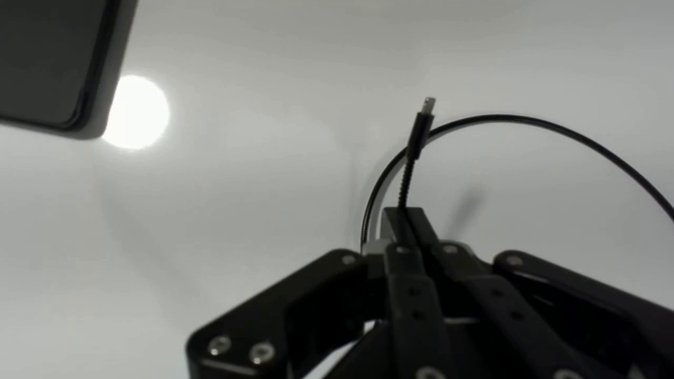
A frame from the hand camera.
Measured from the camera, the point at (118, 287) is 23.0 cm away.
Measured from the camera, the point at (579, 278) is 11.1 cm away.
Measured from the camera, the point at (149, 135) is 23.9 cm away.
Measured from the camera, the point at (321, 206) is 23.6 cm away.
